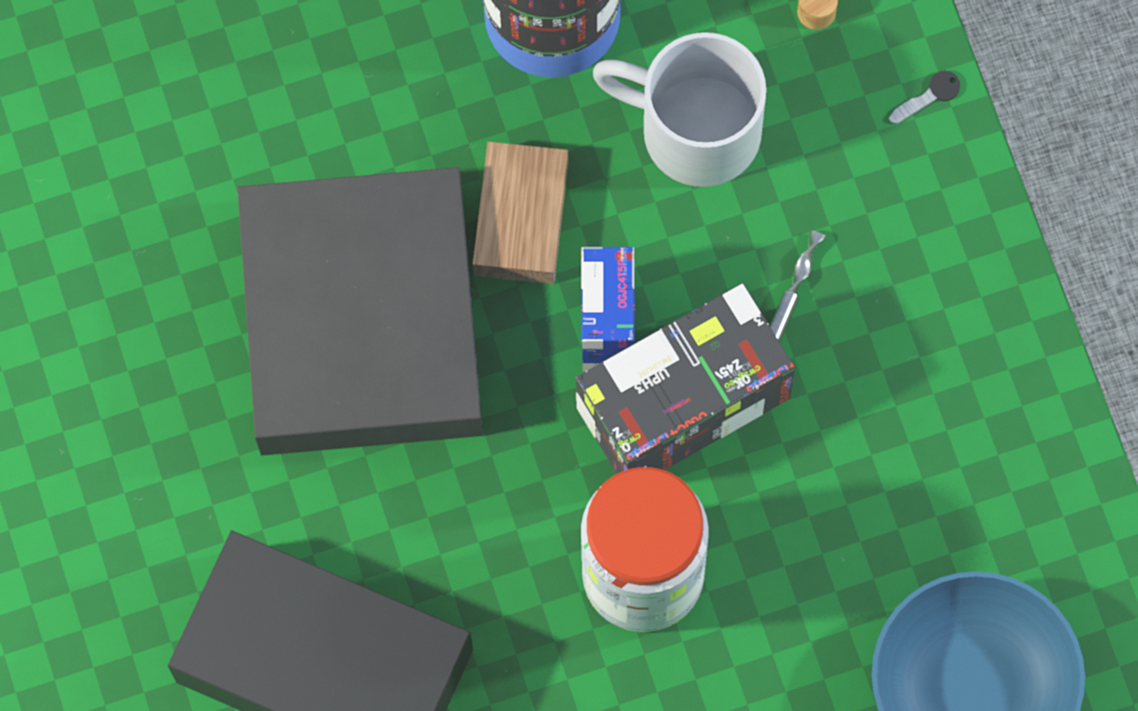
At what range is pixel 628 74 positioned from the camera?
264.9 cm

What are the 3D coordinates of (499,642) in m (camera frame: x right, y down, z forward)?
(-0.043, 0.178, 2.624)

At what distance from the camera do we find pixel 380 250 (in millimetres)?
2644

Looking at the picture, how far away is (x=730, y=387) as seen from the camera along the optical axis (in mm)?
2586

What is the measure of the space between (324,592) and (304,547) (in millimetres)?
72

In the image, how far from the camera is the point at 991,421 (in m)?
2.659

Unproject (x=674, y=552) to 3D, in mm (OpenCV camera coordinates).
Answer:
(62, 117, 2496)

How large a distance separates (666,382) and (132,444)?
1.131 feet

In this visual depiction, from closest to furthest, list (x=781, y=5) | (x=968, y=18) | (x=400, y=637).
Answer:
(x=400, y=637) → (x=781, y=5) → (x=968, y=18)

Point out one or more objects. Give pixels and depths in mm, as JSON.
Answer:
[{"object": "block", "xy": [520, 212], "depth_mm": 2671}, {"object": "box", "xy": [606, 303], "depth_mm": 2606}]

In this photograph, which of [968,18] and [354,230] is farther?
[968,18]

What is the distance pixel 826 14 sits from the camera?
8.881ft

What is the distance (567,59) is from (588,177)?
0.251 ft

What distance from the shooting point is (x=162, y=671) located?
262.1cm

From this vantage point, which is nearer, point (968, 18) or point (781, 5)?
point (781, 5)

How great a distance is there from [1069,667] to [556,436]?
352 millimetres

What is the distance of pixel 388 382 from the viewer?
103.20 inches

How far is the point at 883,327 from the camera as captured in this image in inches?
105.36
